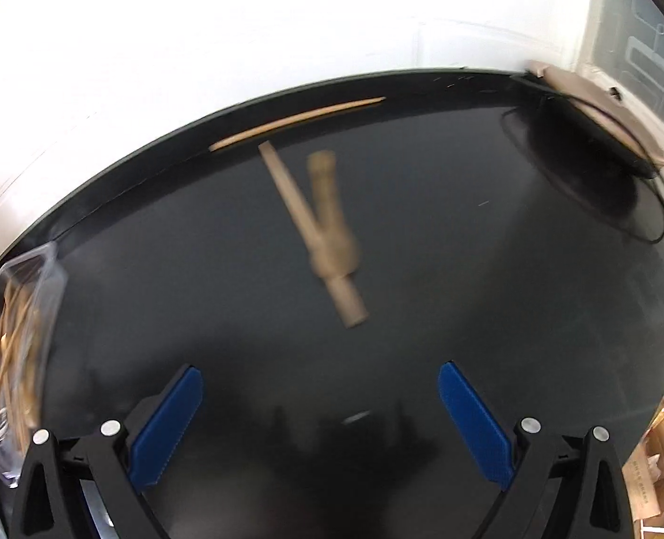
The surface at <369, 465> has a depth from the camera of 15 cm.
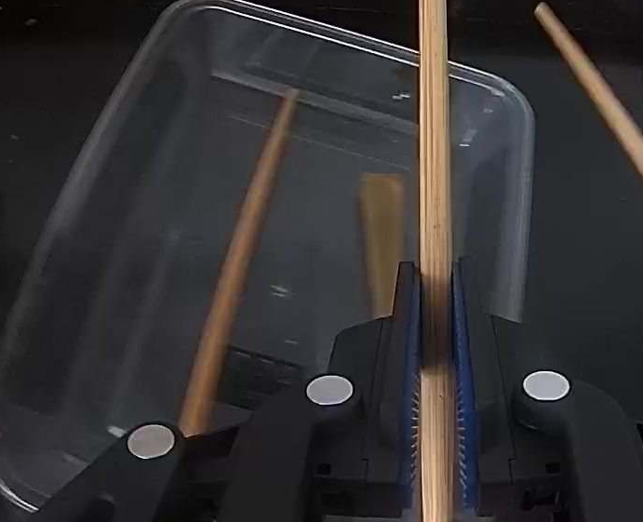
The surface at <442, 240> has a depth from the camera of 12 cm.
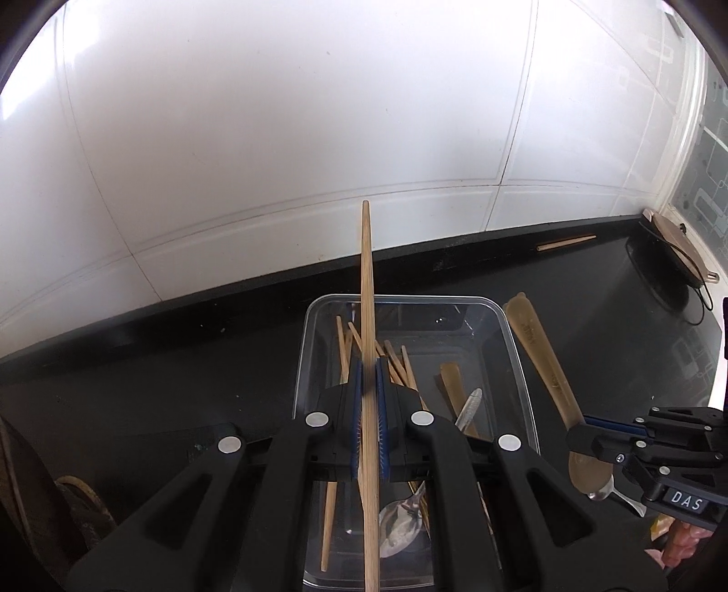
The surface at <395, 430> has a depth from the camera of 8 cm.
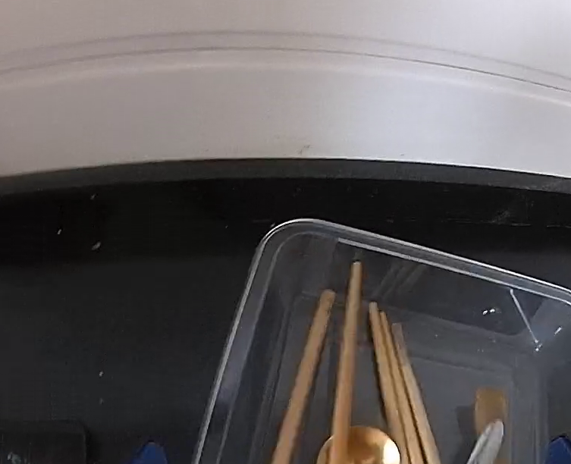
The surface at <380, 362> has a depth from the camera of 25 cm.
